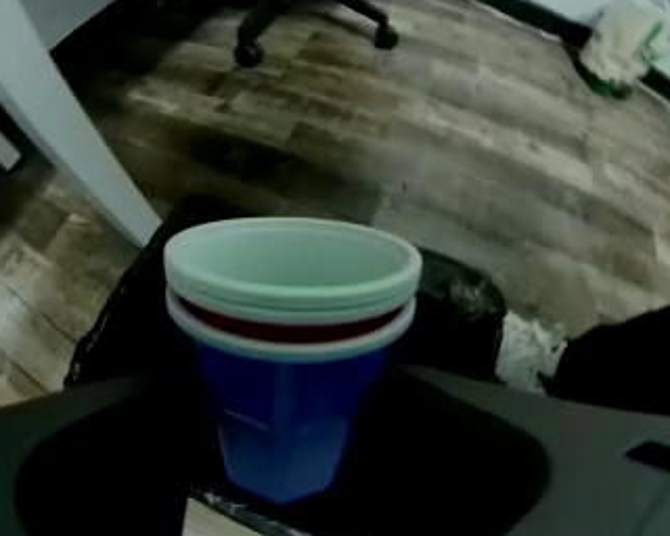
depth of the surface at 105,197	32 cm
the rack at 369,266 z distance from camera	No rack in view
straight-line distance the surface at 155,254 to the surface at 568,319	69 cm
closer one (the plank wood floor at 503,139, the surface at 158,239)	The surface at 158,239
